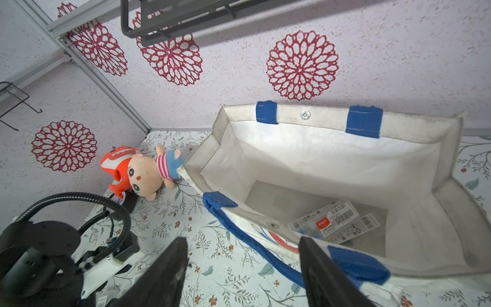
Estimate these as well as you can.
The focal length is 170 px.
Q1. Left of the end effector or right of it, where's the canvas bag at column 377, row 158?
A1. Pretty sure it's right.

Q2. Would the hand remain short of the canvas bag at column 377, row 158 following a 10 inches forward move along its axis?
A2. no

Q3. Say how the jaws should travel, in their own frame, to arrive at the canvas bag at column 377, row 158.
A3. You'd move 7.0 inches to the right, 0.9 inches down and 5.5 inches forward.

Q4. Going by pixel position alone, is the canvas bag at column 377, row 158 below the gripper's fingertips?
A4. No.

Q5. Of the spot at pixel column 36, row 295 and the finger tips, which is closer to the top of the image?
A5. The finger tips are nearer the top of the image than the spot at pixel column 36, row 295.

